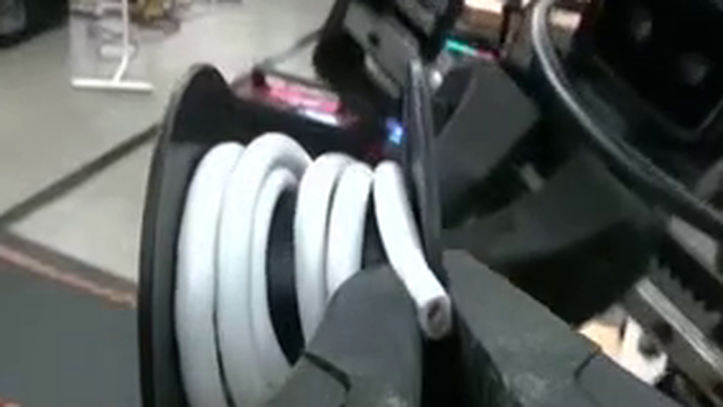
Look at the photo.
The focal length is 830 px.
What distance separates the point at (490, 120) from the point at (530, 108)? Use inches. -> Around 0.5 inches
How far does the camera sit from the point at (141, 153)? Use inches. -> Around 116.8 inches
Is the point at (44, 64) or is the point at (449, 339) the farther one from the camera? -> The point at (44, 64)
